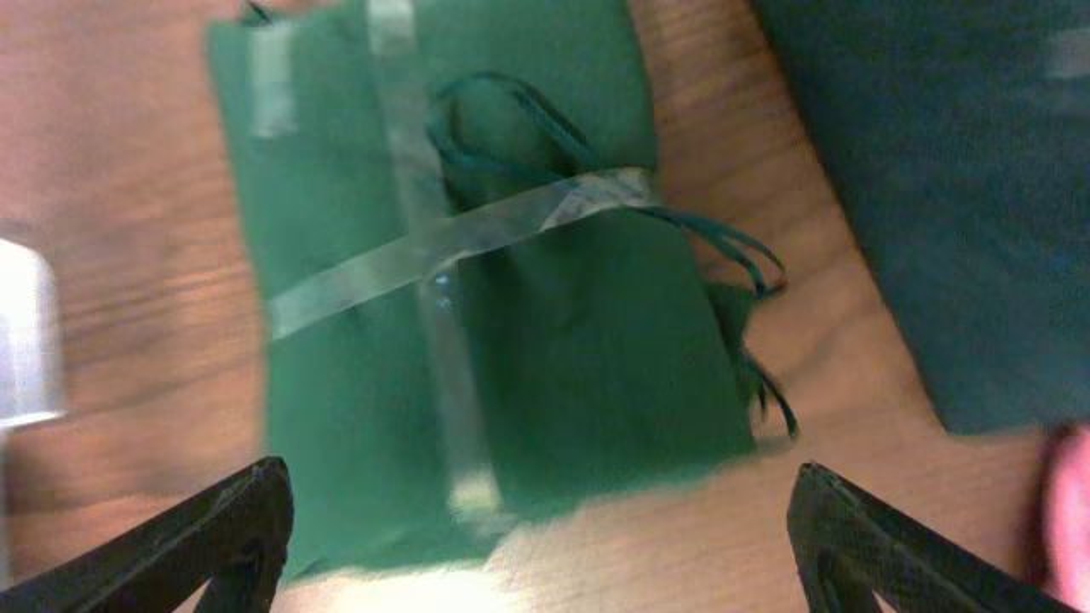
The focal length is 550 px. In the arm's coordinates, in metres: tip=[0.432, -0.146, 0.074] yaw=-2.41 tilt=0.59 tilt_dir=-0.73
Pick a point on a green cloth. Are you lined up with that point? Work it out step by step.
Green cloth: at (615, 385)
Spot straight below the gripper: (553, 470)
Gap right in the image ≈ 0.015 m
Gap up in the image ≈ 0.021 m
Image right, in the arm's axes = (cos(yaw), sin(yaw)) = (cos(-2.41), sin(-2.41)) = (-0.744, -0.668)
Image up, in the arm's axes = (-sin(yaw), cos(yaw)) = (0.668, -0.744)
Move = gap right × image right + gap up × image up = 0.015 × (-0.744, -0.668) + 0.021 × (0.668, -0.744) = (0.003, -0.026) m
Target = tip + move = (0.432, -0.146) + (0.003, -0.026) = (0.435, -0.172) m
Length of the move = √(0.003² + (-0.026)²) = 0.026 m
Lined up (within 0.02 m)? 0.026 ≥ 0.02, so no
